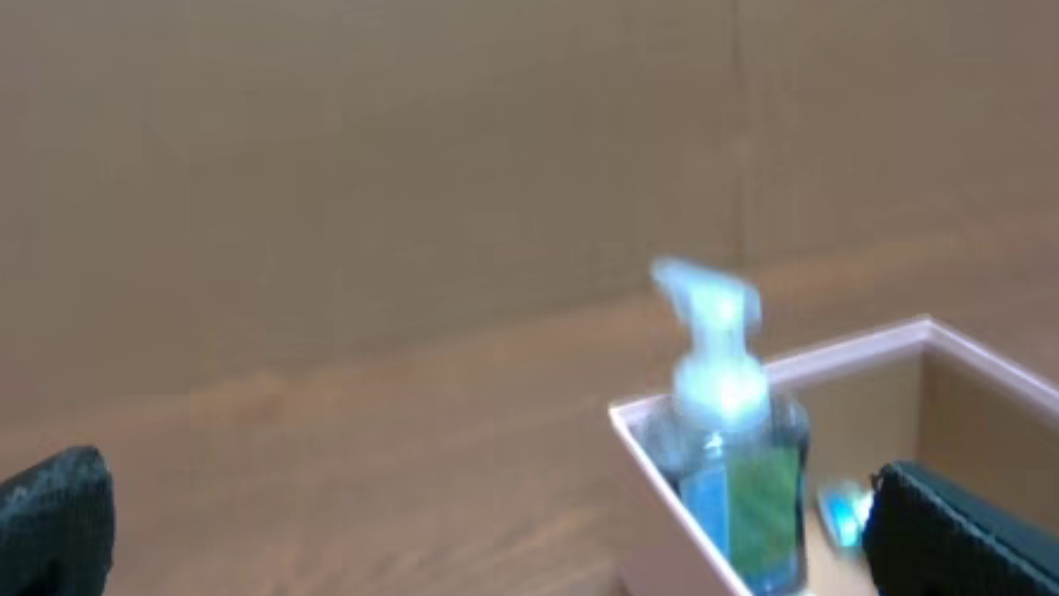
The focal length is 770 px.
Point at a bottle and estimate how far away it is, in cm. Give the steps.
Location: (723, 440)
Edges: (637, 430), (808, 433)
Size in pixels = √((808 − 637)² + (433 − 430)²) = 171 px
Physical size ≈ 7.6 cm
Distance from the camera = focal length × physical size / size in pixels = 770 × 7.6 / 171 = 34.2 cm
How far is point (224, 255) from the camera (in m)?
0.60
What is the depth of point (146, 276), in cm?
59.3
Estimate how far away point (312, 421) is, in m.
0.57
